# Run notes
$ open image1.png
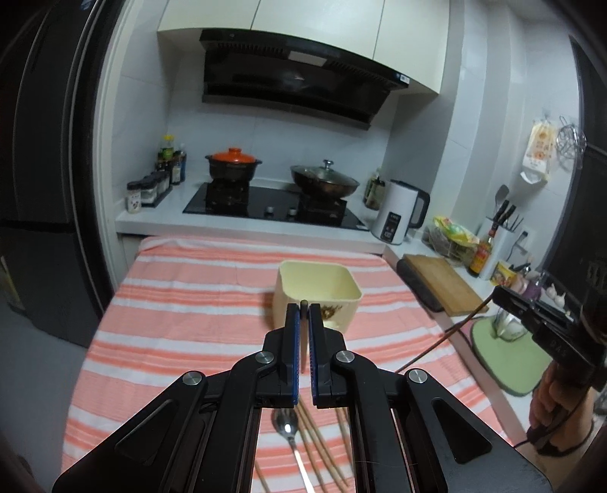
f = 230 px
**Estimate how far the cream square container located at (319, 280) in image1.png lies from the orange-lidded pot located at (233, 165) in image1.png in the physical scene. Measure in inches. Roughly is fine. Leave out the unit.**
24

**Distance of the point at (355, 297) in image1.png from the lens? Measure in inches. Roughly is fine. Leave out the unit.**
19

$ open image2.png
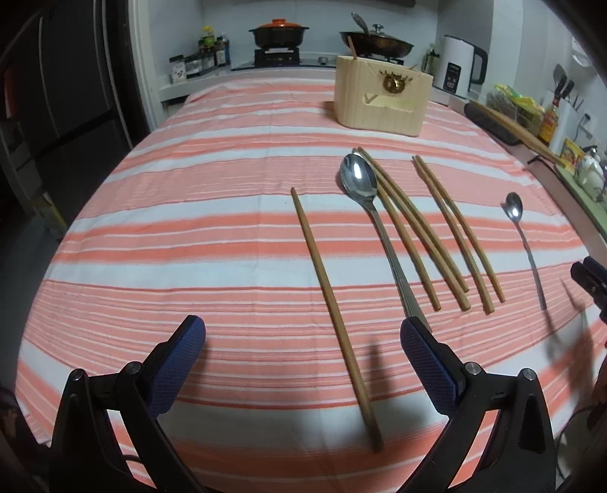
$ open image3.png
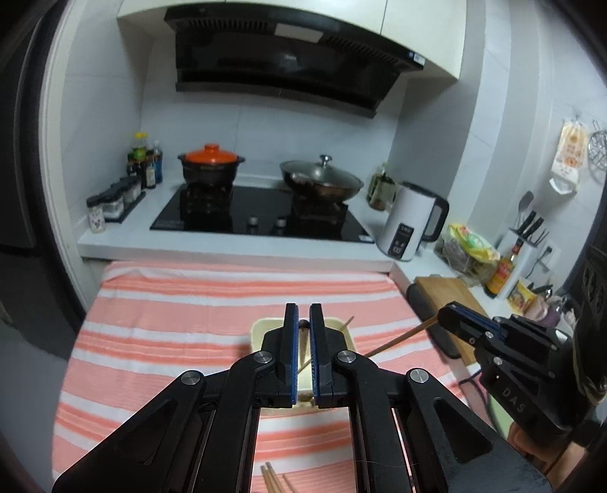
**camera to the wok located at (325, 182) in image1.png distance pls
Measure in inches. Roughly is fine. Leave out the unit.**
36

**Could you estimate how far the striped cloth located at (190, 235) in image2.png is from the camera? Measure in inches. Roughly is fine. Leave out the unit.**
8

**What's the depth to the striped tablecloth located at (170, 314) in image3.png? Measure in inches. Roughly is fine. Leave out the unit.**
18

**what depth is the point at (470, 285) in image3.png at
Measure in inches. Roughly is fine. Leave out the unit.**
27

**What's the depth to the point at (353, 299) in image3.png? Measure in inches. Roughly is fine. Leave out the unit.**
25

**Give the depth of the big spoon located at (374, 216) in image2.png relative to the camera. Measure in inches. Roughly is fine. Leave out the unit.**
8

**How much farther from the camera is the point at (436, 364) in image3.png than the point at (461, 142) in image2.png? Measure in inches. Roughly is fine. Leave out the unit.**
3

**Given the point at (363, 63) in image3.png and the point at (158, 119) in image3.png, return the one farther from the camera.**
point at (158, 119) in image3.png

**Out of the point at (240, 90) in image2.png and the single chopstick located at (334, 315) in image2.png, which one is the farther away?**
point at (240, 90) in image2.png

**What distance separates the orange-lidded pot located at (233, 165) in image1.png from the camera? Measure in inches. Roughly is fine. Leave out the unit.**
34

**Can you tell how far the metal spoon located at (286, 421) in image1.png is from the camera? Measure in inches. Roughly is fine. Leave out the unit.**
12

